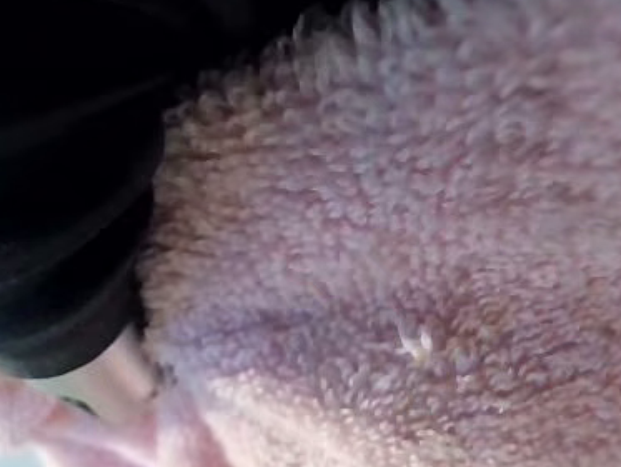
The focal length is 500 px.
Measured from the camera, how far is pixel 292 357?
0.072 m

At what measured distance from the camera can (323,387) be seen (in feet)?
0.228

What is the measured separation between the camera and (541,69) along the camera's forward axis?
0.086 meters

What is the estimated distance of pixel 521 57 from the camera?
8.5 centimetres

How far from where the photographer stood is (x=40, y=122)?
5.6 centimetres

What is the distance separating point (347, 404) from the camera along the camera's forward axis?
69 millimetres

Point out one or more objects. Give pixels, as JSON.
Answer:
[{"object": "towel", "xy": [478, 299]}]

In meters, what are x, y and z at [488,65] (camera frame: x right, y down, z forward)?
(0.026, -0.025, 0.084)

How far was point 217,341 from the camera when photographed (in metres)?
0.075

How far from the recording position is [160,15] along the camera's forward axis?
0.065 metres
